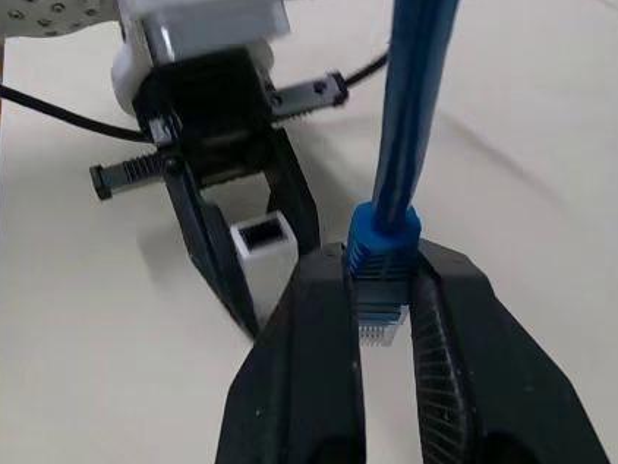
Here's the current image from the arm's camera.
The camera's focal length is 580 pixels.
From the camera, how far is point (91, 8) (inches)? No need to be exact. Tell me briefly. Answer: The distance between the lens and point (91, 8) is 9 in.
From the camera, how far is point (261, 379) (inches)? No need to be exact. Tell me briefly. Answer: The distance between the lens and point (261, 379) is 3 in.
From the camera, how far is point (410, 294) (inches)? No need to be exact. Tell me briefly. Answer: The distance between the lens and point (410, 294) is 4 in.
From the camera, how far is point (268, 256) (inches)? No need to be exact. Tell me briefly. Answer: The distance between the lens and point (268, 256) is 8 in.
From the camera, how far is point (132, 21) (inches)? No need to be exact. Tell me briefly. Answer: The distance between the lens and point (132, 21) is 7 in.
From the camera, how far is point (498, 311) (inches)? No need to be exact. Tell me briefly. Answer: The distance between the lens and point (498, 311) is 3 in.
